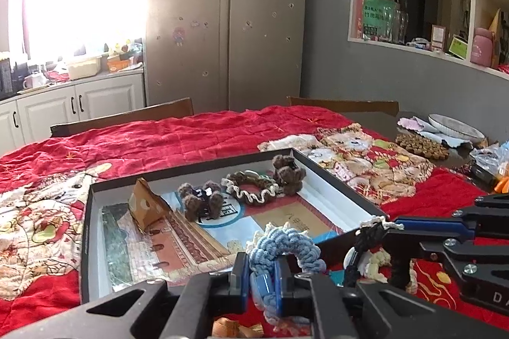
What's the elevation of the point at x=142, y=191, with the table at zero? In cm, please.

5.0 cm

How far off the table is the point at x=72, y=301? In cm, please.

0.0 cm

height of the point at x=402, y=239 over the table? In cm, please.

10.8 cm

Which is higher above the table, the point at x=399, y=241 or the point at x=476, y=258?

The point at x=476, y=258

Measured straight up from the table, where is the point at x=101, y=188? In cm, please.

2.9 cm

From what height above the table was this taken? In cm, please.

21.8 cm

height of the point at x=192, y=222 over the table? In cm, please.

0.0 cm

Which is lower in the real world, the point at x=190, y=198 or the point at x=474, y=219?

The point at x=190, y=198

